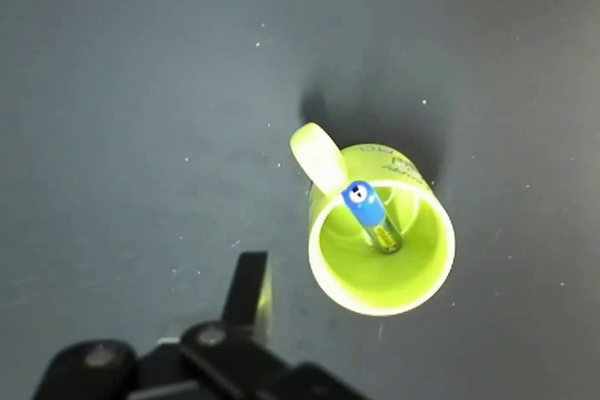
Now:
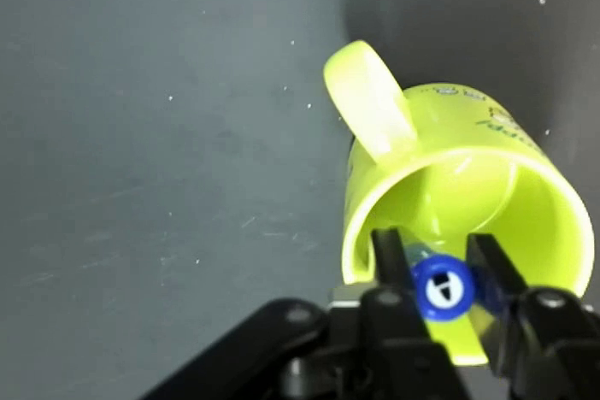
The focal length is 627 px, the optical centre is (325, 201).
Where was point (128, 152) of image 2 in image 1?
[154, 195]
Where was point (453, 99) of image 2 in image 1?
[371, 153]
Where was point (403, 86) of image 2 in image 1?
[341, 148]
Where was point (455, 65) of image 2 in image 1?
[372, 139]
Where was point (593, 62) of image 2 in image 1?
[458, 139]
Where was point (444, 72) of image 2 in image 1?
[365, 143]
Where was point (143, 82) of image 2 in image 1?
[168, 148]
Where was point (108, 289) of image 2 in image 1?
[131, 293]
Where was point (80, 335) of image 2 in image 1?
[108, 329]
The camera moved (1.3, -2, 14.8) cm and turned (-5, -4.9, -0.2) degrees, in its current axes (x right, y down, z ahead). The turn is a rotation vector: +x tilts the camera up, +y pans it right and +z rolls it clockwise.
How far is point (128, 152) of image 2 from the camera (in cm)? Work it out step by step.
Match in image 1: (154, 195)
Lens distortion: small
Without the rotation = (154, 195) rotated by (5, 4.9, 0.2) degrees = (210, 140)
Parallax in x = 210 - 128 = 82 px
Pixels from centre = 210 - 325 = -115 px
Depth = (focal length * move right - pixels from centre * move ahead) / parallax = (627 * 1.3 - (-115) * 14.8) / 82 = (815.1 - (-1702)) / 82 = 2517.1 / 82 = 30.7 cm
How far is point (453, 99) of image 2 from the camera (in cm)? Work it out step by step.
Match in image 1: (371, 153)
Lens distortion: small
Without the rotation = (371, 153) rotated by (5, 4.9, 0.2) degrees = (426, 97)
Parallax in x = 426 - 453 = -27 px
Pixels from centre = 426 - 325 = 101 px
Depth = (focal length * move right - pixels from centre * move ahead) / parallax = (627 * 1.3 - 101 * 14.8) / (-27) = (815.1 - 1494.8) / (-27) = -679.7 / (-27) = 25.2 cm
